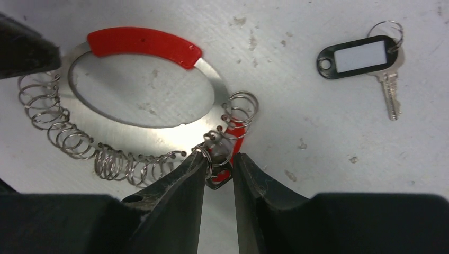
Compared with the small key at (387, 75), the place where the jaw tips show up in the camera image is lower.
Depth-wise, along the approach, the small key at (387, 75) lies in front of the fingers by 3.9 centimeters.
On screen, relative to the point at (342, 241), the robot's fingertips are higher.
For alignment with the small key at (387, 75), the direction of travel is right.
